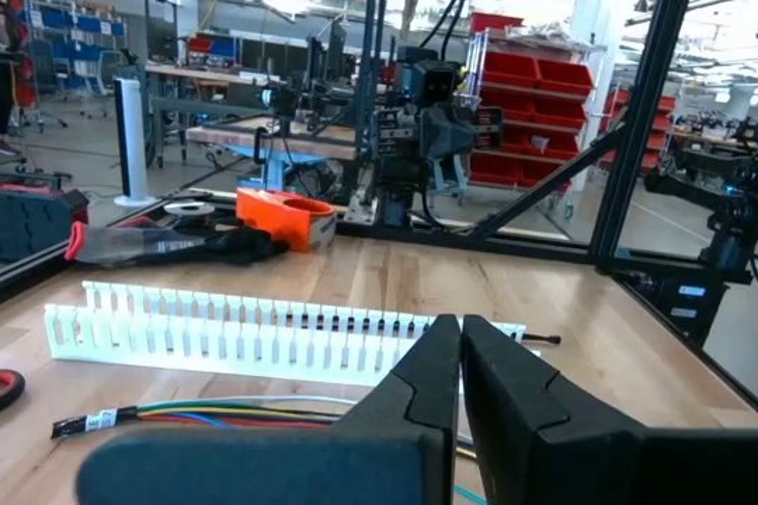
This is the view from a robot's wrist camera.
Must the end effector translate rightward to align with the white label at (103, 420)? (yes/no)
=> No
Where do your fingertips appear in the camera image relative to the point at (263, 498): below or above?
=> Above
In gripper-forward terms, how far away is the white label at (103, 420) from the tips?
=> ~15.2 cm
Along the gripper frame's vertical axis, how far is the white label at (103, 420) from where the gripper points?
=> Down: 15.4 cm
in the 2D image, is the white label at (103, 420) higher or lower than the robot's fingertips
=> Lower
